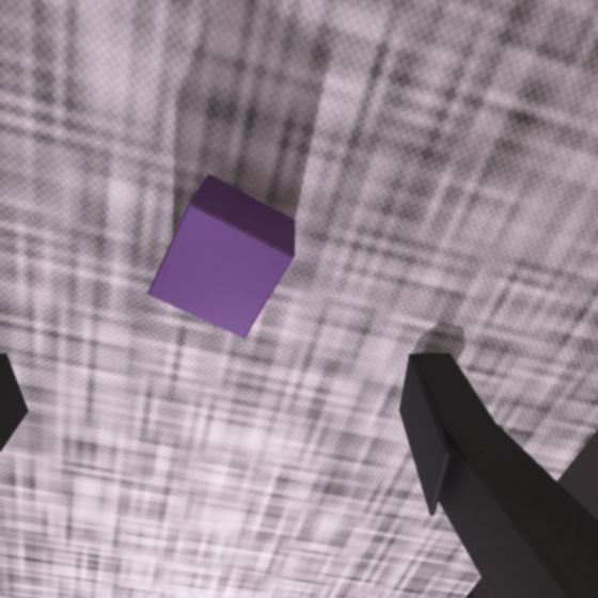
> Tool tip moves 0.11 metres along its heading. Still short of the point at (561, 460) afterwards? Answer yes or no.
No
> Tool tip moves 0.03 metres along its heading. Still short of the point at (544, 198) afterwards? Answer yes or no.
Yes
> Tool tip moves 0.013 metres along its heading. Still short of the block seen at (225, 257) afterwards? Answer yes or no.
Yes
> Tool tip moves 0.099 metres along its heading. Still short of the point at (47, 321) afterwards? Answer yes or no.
No
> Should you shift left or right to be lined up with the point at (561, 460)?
For the point at (561, 460), it's right.
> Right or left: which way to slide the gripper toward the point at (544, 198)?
My answer: right.
